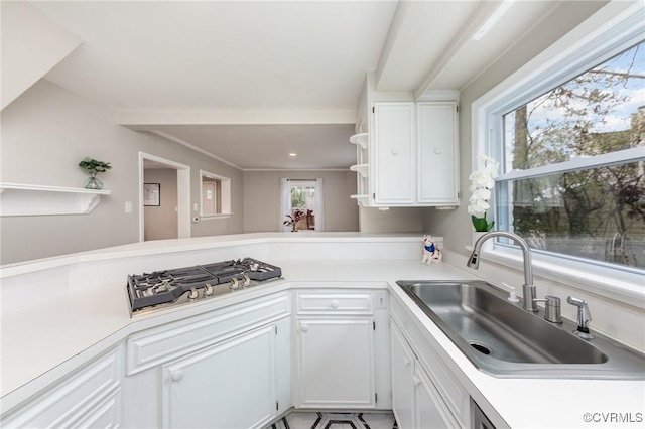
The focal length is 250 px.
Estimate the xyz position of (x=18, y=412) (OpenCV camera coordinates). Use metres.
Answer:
(-0.76, 0.49, 0.61)

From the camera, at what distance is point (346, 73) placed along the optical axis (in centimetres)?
190

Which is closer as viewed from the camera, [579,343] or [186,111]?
[579,343]

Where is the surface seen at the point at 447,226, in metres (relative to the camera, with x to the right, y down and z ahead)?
(1.00, 0.09, 1.95)

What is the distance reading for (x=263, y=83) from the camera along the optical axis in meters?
2.06

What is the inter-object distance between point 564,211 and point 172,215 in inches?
245

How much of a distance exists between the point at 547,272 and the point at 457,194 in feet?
2.78

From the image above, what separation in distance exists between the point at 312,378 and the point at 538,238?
4.76 ft

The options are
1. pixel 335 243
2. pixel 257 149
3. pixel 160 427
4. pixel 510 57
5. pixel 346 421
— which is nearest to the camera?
pixel 160 427

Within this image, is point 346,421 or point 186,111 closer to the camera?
point 346,421

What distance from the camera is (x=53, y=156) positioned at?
204 centimetres

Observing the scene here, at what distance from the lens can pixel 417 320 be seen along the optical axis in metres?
0.97

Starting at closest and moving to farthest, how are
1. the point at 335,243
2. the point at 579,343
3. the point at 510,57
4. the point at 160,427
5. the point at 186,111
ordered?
the point at 579,343 → the point at 160,427 → the point at 510,57 → the point at 335,243 → the point at 186,111

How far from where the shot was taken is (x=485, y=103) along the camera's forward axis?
4.81 feet

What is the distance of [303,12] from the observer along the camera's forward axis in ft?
4.26

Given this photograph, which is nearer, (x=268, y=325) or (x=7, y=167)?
(x=268, y=325)

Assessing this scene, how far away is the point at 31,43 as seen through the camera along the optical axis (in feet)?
4.55

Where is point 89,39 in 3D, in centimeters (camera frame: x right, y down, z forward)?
(-146, -109, 154)

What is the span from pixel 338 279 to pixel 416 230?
1443 mm

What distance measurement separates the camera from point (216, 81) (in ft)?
6.64

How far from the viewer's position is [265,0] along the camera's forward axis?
4.03 ft

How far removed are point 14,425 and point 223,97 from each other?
2.38 metres

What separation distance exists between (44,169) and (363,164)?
257 centimetres
